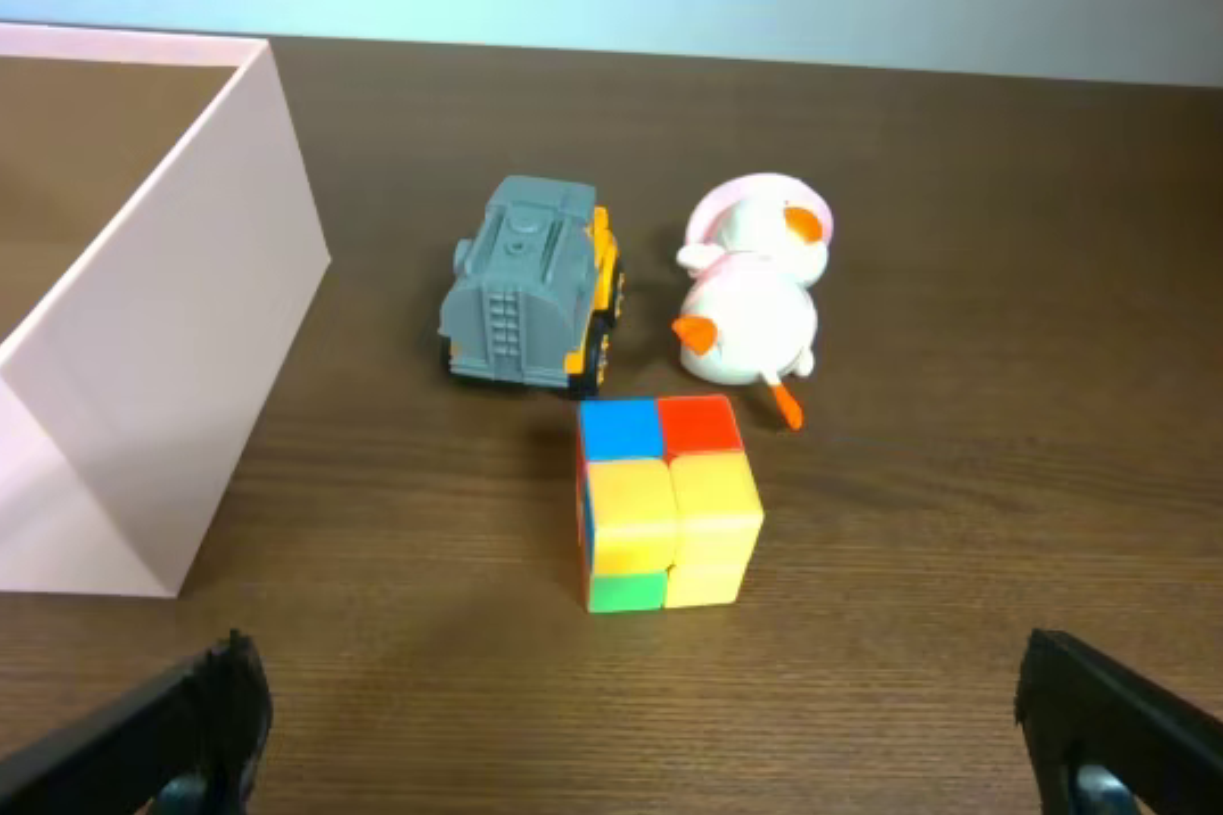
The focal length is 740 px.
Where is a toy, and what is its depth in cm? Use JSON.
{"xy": [531, 303], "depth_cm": 25.2}
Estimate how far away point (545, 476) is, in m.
0.28
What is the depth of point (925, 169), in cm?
46.8
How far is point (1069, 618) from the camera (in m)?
0.25
